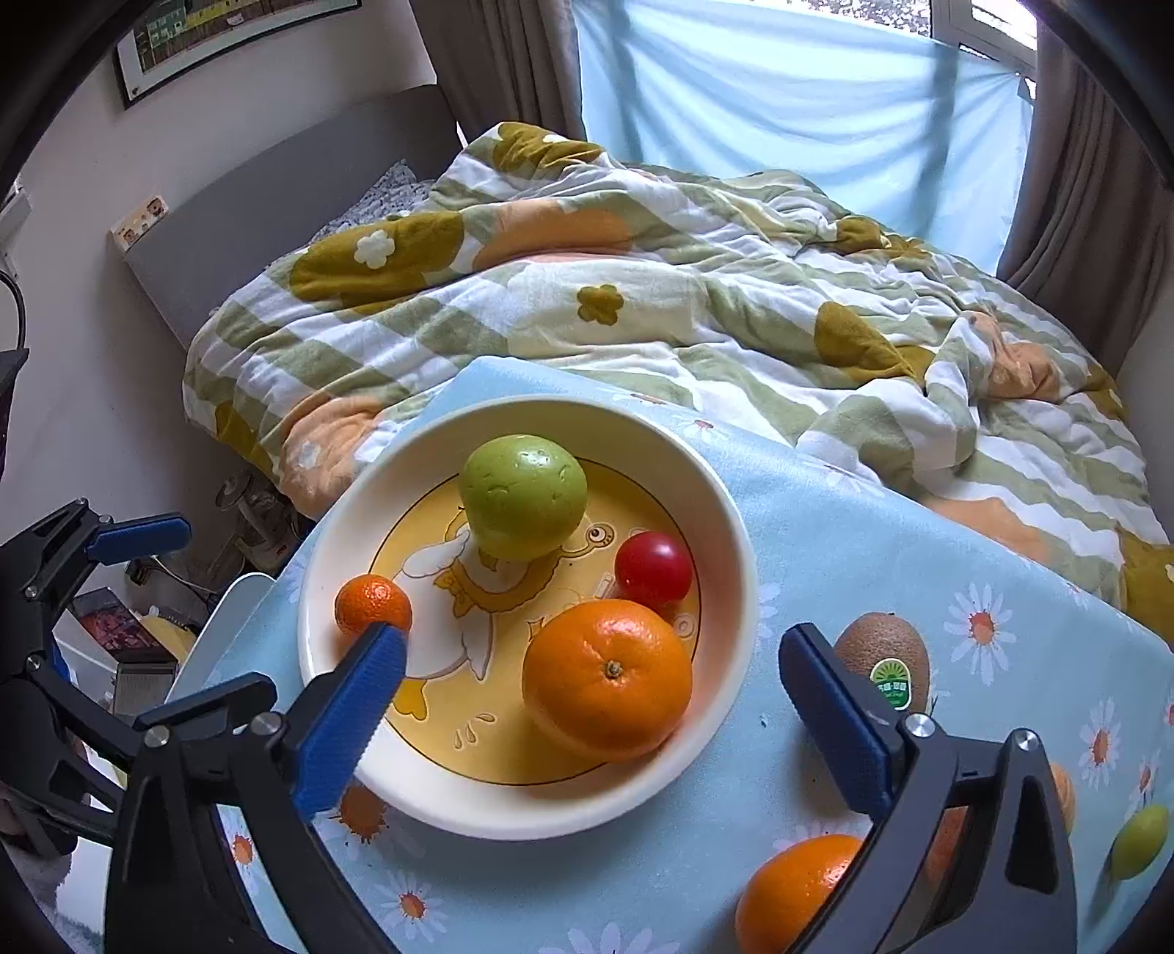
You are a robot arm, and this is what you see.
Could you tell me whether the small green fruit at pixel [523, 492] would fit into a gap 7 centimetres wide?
yes
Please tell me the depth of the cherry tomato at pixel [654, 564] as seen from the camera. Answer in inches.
7 inches
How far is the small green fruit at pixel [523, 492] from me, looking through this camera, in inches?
7 inches
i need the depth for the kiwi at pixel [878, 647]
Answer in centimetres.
14 centimetres
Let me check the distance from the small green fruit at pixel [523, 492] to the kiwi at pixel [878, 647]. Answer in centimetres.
15 centimetres
